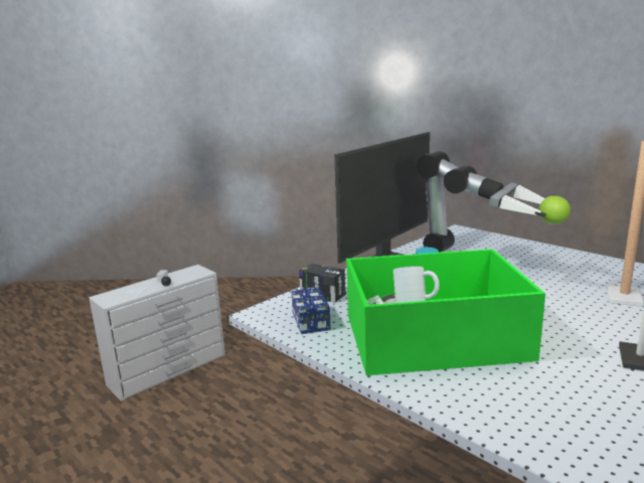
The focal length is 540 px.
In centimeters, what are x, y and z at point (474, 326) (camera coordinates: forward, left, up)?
(118.3, -33.6, -18.7)

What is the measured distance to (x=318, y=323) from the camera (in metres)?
1.395

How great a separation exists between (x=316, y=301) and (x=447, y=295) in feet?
1.196

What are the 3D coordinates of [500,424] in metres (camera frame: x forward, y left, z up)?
(1.024, -0.341, -0.348)

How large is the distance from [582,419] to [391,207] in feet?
3.015

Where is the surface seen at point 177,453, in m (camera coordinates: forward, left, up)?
(2.193, 0.590, -0.865)

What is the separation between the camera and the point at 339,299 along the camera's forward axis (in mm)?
1588

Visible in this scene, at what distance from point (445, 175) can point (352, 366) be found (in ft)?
2.182

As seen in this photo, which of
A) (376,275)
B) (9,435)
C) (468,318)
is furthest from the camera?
(9,435)

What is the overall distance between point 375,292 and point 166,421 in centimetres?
142.4

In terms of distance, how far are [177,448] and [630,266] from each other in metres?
1.807

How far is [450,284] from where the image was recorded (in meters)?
1.469

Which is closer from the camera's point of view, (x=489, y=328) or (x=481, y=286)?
(x=489, y=328)

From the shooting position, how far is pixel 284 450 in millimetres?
2184

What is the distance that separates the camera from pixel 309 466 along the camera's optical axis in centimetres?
209.1

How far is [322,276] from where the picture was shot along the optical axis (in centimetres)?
156.4

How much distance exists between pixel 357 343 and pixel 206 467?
3.798 ft

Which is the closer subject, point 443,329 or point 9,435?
point 443,329

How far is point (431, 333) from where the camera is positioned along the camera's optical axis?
3.869 ft

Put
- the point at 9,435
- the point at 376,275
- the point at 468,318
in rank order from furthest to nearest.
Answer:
the point at 9,435, the point at 376,275, the point at 468,318

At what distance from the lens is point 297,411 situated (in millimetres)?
2427

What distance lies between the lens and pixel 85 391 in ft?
8.668

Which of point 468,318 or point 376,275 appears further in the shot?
point 376,275
